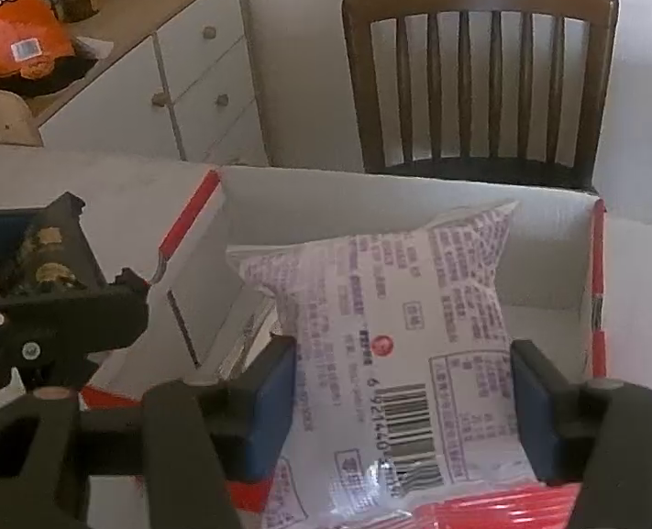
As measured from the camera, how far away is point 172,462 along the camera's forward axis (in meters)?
0.076

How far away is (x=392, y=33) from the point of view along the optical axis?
110.0 cm

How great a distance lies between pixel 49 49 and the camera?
0.775 meters

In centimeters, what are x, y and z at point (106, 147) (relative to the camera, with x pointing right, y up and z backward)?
(-31.4, 15.9, -92.4)

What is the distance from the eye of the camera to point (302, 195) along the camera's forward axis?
19.15 inches

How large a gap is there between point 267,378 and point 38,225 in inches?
5.20

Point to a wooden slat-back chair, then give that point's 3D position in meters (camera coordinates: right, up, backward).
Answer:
[478,80], at (0.264, 0.321, -1.139)

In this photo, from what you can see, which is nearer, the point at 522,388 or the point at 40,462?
the point at 40,462

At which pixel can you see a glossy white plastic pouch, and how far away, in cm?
(395, 326), 13.8 cm

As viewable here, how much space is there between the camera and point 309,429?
0.136 meters

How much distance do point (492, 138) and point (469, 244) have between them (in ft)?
3.627

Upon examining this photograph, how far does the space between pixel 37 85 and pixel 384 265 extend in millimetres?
794

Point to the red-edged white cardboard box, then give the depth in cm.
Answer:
[591,292], 38.3 cm

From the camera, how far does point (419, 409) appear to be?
13.2 centimetres

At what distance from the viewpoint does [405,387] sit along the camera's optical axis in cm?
13.4

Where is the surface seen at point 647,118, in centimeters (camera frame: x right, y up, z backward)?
(58.5, 25.9, -112.3)

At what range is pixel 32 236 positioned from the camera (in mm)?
207

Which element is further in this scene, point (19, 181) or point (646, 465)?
point (19, 181)

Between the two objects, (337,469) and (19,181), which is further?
(19,181)

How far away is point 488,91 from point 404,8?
0.724 feet
